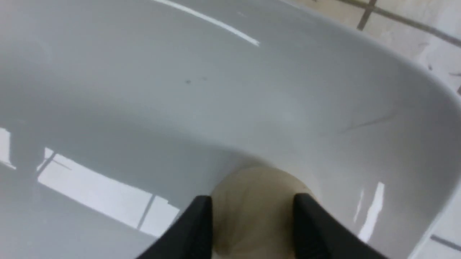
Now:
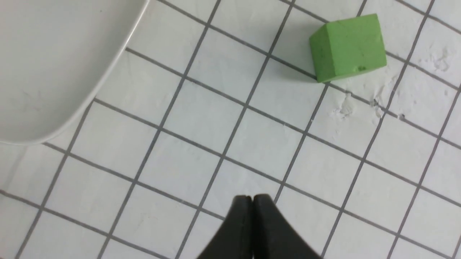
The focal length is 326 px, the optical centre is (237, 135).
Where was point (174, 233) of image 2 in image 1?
out of view
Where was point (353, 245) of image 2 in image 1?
out of view
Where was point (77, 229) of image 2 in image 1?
out of view
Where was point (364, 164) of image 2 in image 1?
out of view
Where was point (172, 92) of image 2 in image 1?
out of view
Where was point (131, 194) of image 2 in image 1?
out of view
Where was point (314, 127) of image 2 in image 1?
out of view
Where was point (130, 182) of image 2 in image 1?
out of view
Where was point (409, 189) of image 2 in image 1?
out of view
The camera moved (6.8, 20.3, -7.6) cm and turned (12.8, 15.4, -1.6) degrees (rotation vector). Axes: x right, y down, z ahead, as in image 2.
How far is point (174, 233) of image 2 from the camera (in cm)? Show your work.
Same point in image 1: out of view, so can't triangulate
Depth ≈ 23.0 cm
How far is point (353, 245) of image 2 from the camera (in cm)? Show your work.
Same point in image 1: out of view, so can't triangulate
Depth ≈ 24.4 cm
